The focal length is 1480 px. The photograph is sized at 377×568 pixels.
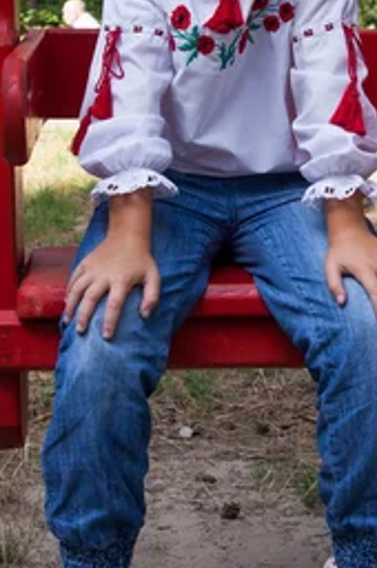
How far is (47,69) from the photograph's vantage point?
98.7 inches

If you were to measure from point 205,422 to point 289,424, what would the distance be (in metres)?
0.21

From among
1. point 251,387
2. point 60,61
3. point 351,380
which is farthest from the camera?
point 251,387

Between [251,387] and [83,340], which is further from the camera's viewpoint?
[251,387]

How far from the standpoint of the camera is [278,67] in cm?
228

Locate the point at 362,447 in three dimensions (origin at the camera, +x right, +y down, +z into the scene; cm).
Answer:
(24, 22, 204)

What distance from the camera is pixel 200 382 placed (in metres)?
3.98

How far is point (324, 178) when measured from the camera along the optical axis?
2.16 metres

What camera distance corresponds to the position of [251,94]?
2288 millimetres

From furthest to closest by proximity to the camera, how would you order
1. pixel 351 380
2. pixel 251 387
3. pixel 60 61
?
pixel 251 387 > pixel 60 61 > pixel 351 380

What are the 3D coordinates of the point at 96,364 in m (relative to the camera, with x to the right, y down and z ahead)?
(-0.12, 0.11, 2.03)

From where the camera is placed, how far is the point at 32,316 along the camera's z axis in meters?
2.13

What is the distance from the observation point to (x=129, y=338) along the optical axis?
2.04m

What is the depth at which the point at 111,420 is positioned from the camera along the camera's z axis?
79.6 inches

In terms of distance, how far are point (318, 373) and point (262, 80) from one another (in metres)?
0.49

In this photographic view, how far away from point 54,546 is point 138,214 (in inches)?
37.4

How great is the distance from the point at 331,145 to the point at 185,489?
1242 millimetres

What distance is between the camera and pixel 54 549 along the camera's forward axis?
9.33 feet

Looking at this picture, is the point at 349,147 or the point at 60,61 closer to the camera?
the point at 349,147

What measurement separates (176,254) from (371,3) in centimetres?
1610

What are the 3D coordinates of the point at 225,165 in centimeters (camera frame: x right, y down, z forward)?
(6, -18, 231)

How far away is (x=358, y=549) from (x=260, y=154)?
0.61 metres
